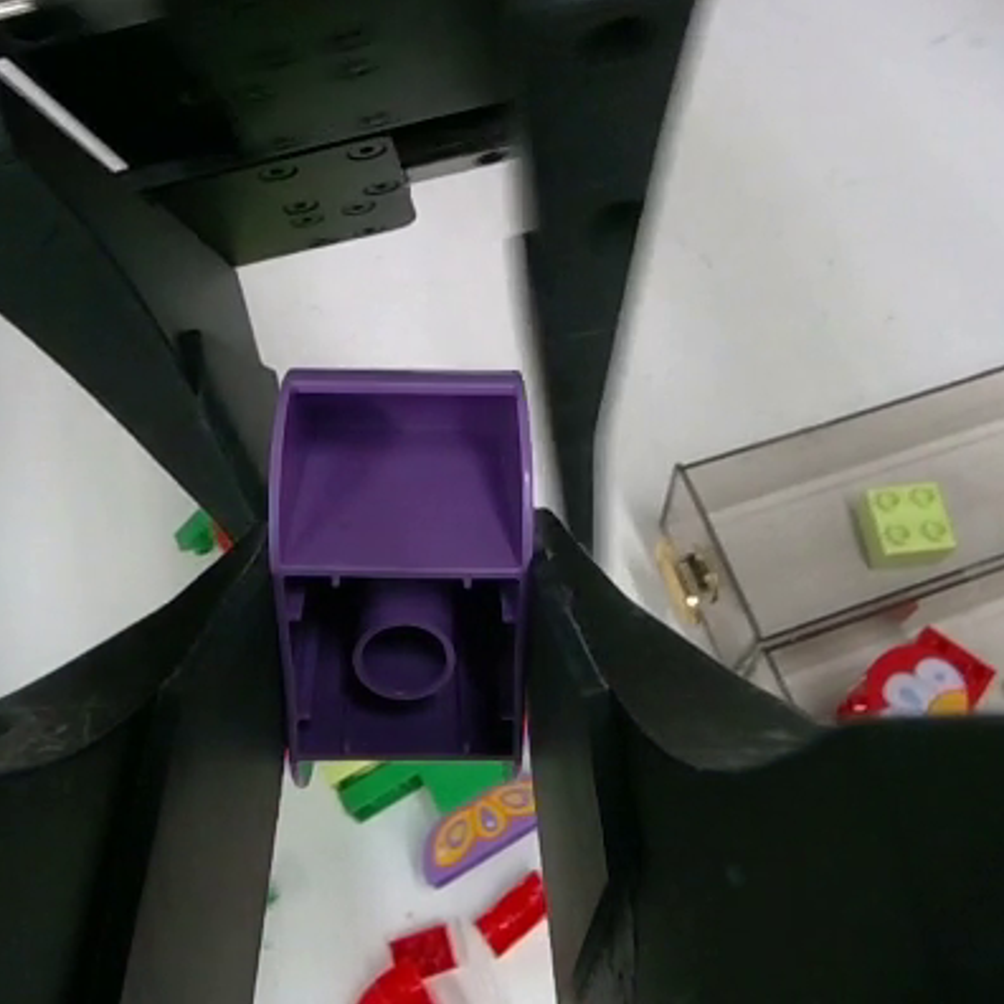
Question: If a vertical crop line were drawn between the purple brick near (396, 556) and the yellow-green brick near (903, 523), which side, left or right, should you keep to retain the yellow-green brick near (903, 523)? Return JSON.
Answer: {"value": "right"}

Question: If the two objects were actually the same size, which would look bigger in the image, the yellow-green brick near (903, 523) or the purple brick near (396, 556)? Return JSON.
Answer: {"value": "the purple brick"}

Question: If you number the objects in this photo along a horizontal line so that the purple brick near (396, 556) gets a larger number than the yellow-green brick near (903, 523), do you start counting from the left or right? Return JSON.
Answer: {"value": "right"}

